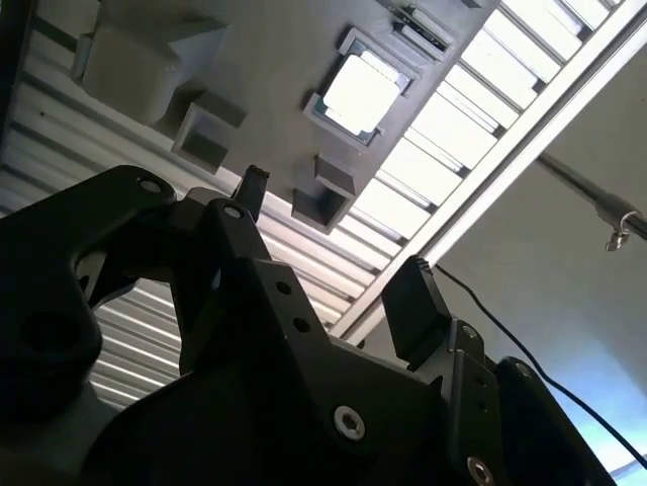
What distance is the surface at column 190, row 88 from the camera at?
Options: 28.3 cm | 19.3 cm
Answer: 28.3 cm
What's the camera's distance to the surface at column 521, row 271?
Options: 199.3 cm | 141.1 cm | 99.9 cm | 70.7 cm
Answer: 141.1 cm
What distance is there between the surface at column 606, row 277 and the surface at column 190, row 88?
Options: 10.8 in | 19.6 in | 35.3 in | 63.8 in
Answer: 63.8 in
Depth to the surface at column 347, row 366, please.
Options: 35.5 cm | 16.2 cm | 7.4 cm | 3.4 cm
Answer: 7.4 cm
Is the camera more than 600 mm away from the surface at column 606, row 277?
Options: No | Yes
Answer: Yes
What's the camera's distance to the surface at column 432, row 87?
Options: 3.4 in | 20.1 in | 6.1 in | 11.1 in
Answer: 11.1 in
